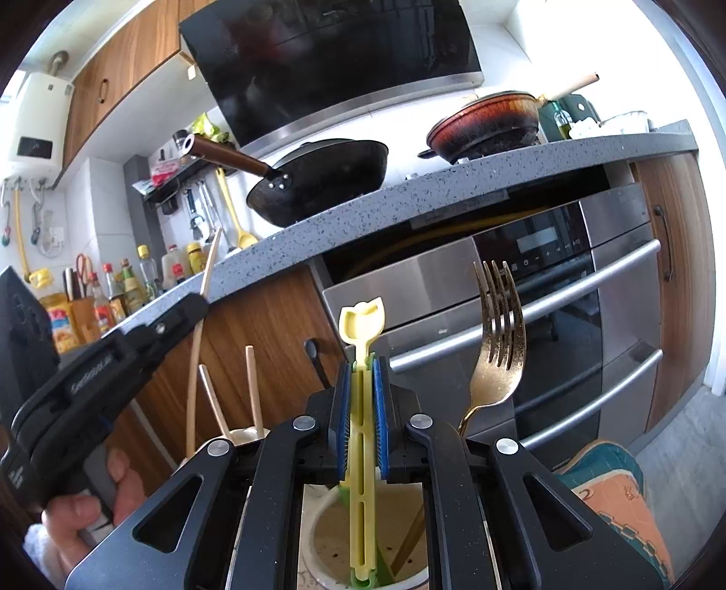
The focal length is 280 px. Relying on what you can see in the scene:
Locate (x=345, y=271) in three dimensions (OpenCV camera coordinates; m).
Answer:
(-0.023, -0.037, 0.366)

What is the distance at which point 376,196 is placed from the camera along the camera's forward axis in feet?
0.958

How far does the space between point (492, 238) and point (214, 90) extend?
0.925 m

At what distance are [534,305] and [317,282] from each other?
0.270 metres

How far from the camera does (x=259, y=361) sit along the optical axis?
365 millimetres

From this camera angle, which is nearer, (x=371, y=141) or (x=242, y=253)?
(x=242, y=253)

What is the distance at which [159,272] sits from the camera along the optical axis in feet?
2.771

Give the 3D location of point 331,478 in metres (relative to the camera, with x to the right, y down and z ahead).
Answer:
(-0.009, 0.050, 0.067)

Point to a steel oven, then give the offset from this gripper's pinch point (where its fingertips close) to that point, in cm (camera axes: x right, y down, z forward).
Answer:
(567, 327), offset (30.4, 0.4, 20.6)

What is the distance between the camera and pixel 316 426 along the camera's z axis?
3.08 inches

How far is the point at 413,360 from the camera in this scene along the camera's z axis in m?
0.307

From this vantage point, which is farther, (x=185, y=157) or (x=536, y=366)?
(x=185, y=157)

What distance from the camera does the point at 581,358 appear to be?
1.129 ft

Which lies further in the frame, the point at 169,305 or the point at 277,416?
the point at 277,416

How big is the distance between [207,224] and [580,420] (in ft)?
3.741

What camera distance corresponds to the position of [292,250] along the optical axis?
1.009 feet

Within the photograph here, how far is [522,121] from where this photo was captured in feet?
1.465

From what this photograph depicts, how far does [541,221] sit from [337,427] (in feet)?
1.215
